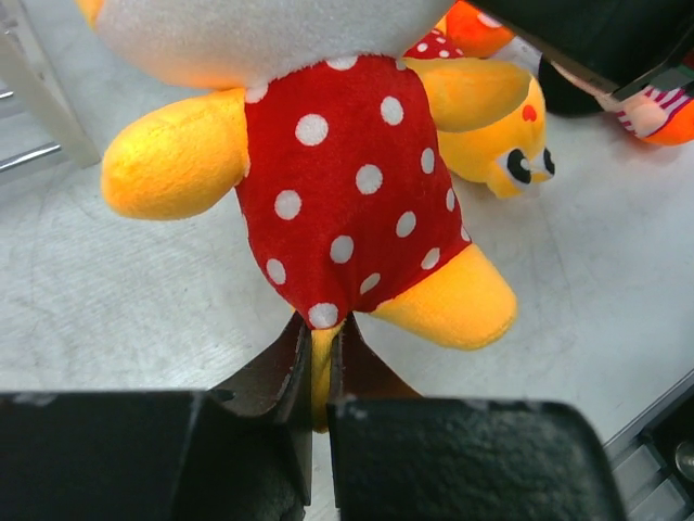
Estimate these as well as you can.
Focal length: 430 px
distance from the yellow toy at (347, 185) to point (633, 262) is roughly 39.7 cm
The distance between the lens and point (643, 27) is 14.2 cm.
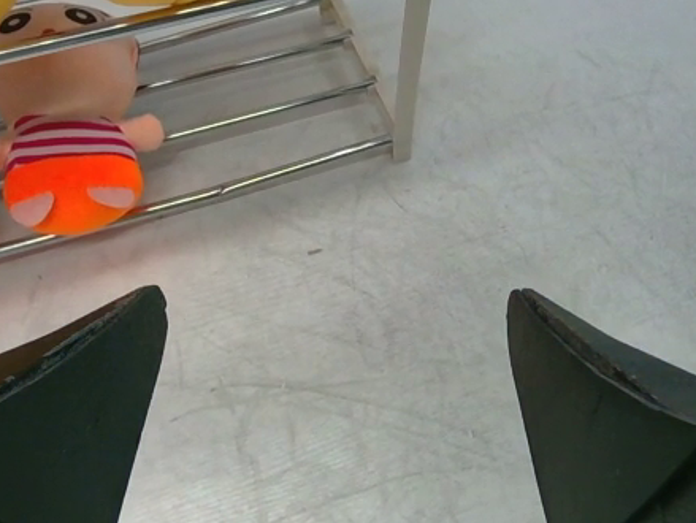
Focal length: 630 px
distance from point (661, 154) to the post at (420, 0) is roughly 27.7 cm
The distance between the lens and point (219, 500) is 39.0 cm.
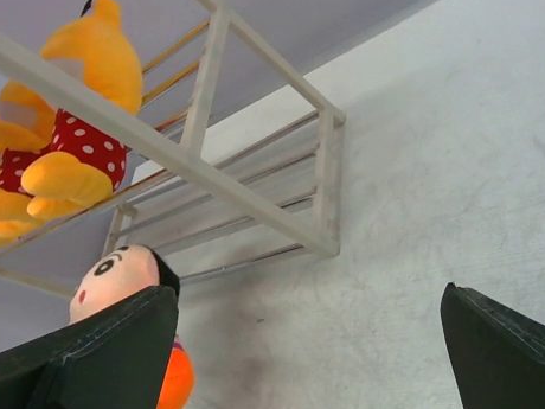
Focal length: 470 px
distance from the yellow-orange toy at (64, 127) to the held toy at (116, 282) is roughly 14.3 cm
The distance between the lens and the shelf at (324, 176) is 49.4 cm.
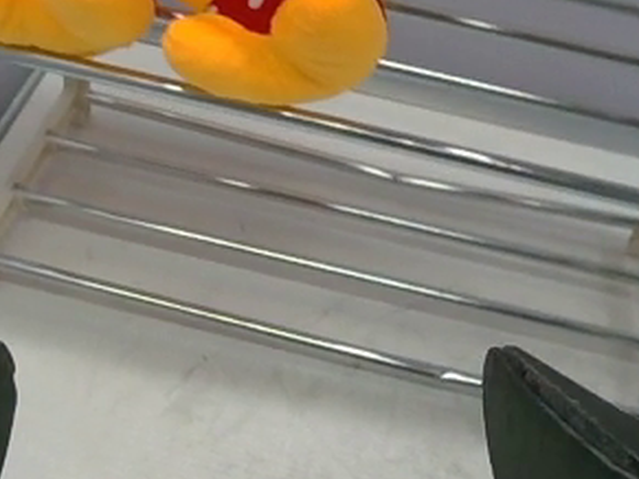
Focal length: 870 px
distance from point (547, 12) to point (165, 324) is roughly 39.7 cm
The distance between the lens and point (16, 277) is 54.5 cm.
